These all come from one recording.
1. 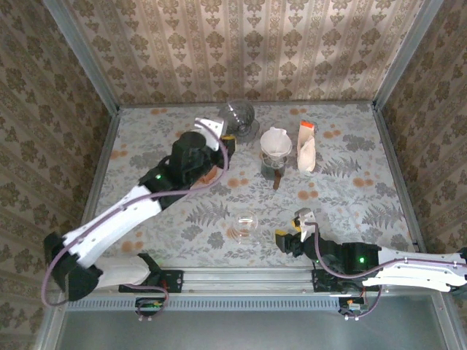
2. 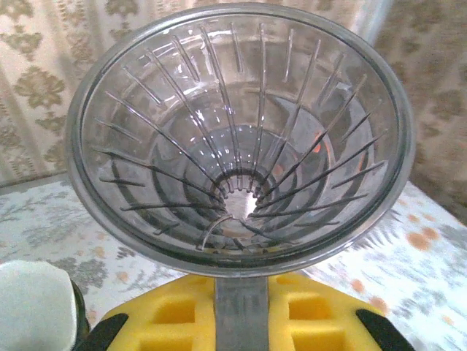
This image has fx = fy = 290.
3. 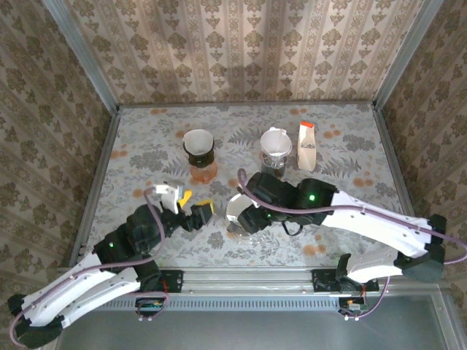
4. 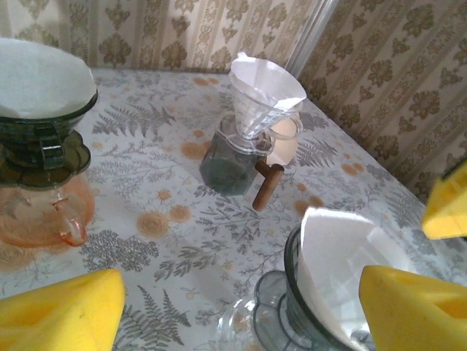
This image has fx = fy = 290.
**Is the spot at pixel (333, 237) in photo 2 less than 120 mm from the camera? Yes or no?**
Yes.

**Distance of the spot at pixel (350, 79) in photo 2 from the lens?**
103 mm.

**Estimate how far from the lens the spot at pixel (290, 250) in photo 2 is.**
66 mm.

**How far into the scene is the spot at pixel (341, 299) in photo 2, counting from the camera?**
68 mm.

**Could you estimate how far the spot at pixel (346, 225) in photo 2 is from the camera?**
70 mm.

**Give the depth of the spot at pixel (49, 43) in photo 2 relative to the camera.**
415 mm.

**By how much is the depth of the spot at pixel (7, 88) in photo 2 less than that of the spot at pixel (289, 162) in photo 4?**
146 mm.

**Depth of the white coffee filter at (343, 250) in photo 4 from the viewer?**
235 mm.

